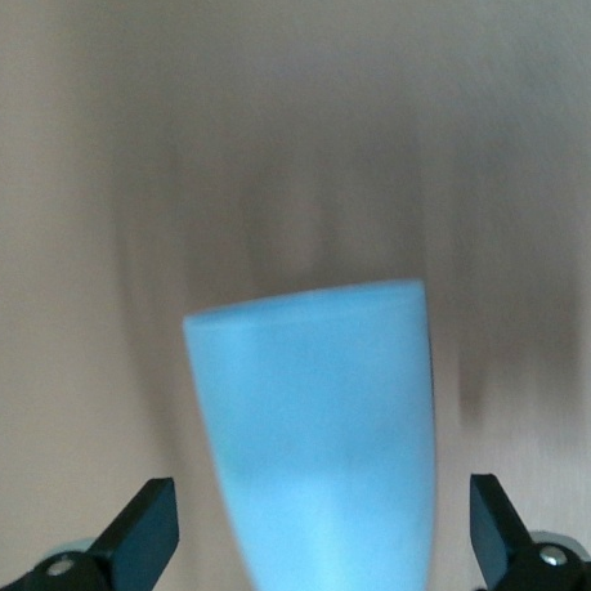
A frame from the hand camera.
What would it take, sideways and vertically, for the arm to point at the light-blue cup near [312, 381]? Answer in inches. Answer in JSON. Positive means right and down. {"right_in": -0.1, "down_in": -1.5}
